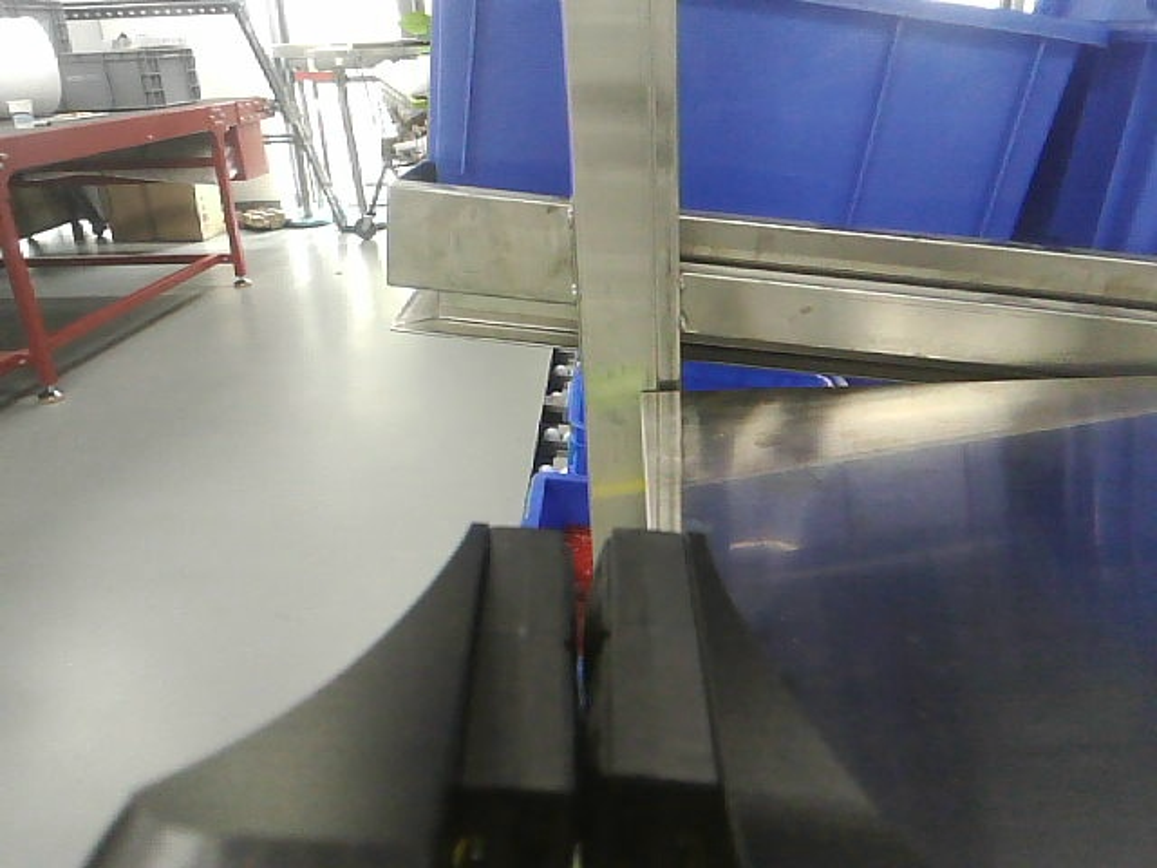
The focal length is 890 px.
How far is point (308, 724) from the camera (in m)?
0.074
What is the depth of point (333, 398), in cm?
227.6
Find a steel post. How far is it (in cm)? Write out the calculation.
Location: (620, 235)
Edge pixels: (577, 277), (676, 275)
Span in the image = √((676 - 577)² + (277 - 275)²) = 99 px
True span ≈ 6.0 cm
Depth = focal length · true span / span in the image = 890 · 6.0 / 99 = 53.9 cm
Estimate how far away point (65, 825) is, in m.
1.253
